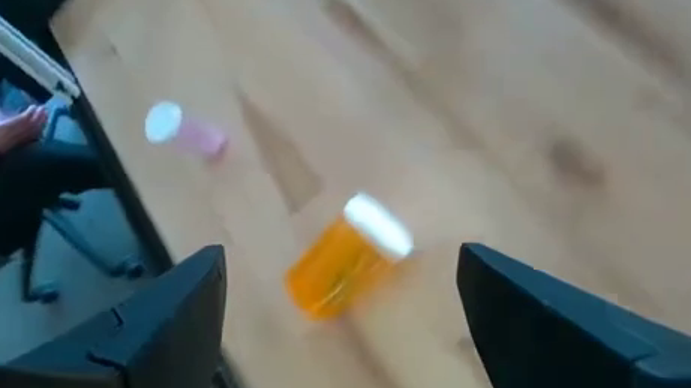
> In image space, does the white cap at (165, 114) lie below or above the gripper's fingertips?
Above.
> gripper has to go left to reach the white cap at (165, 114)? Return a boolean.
True
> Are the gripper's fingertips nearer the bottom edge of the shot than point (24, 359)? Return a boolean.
False.
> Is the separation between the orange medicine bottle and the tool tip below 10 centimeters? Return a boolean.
False
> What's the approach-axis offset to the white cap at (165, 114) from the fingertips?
Approx. 22.4 centimeters.
